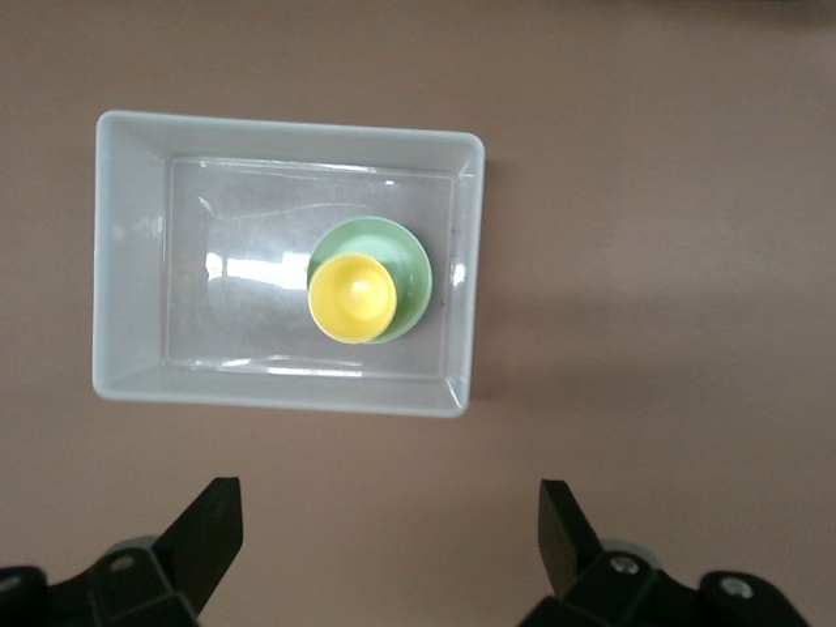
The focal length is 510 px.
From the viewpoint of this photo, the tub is 46.2 centimetres away.
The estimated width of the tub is 32.3 centimetres.
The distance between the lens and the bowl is 51.0 centimetres.
